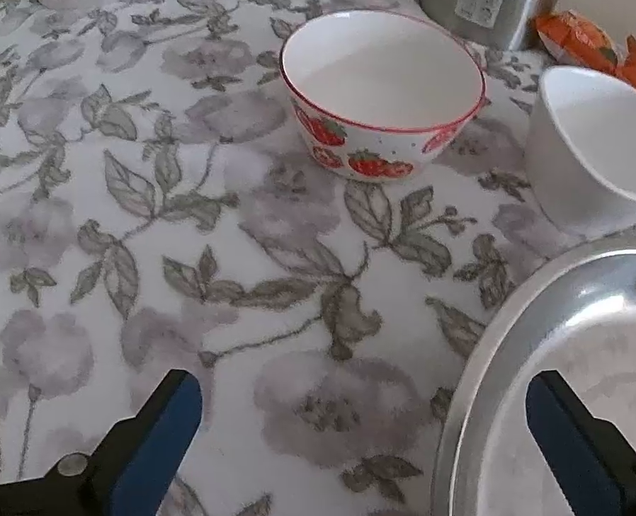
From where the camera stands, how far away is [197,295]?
8.47 inches

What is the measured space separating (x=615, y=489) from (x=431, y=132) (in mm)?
172

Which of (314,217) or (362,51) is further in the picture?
(362,51)

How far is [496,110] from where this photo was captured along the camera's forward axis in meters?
0.291

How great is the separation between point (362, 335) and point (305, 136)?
0.112 m

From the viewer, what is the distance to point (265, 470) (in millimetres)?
177

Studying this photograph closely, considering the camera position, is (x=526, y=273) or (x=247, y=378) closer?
(x=247, y=378)

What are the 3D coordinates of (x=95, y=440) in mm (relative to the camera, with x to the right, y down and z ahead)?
(-109, 87, 178)

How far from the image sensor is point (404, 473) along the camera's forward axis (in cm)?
17.7

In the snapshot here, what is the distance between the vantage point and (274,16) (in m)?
0.336

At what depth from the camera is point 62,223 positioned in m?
0.231

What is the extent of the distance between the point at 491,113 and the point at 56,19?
43.4cm

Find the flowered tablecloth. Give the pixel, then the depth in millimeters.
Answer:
(81, 229), 230 millimeters

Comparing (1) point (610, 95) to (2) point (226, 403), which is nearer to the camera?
(2) point (226, 403)

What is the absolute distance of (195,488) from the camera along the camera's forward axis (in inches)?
6.74

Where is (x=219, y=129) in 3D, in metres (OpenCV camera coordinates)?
(-0.064, -0.082, 0.267)

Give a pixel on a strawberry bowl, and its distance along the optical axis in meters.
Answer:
[384, 101], 0.279 meters

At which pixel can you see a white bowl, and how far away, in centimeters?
(603,144), 25.6 centimeters

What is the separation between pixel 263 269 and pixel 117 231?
90mm

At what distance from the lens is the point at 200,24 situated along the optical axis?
1.079 ft
